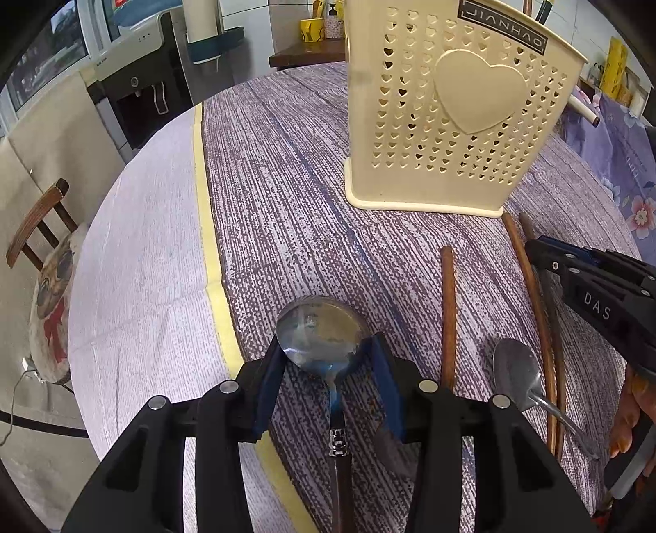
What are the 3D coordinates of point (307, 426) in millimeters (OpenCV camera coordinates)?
(-11, 74, 107)

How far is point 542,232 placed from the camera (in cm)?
16.2

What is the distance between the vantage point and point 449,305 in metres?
0.133

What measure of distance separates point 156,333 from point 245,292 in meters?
0.067

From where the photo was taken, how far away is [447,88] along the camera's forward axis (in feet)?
0.285

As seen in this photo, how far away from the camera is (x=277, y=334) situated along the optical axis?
109 millimetres

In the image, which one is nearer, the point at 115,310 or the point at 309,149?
the point at 115,310

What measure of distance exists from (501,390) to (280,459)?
115mm

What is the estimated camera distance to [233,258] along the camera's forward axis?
0.509ft

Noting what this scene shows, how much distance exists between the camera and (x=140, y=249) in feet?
0.531

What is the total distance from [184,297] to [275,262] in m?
0.064

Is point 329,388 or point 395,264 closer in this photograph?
point 329,388

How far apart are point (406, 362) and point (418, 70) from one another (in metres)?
0.129

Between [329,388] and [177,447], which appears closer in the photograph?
[177,447]

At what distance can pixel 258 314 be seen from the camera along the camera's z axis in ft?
0.448

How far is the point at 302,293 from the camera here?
0.467 feet

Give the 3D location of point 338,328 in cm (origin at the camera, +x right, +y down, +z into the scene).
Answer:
(0.4, 2.3, 10.7)
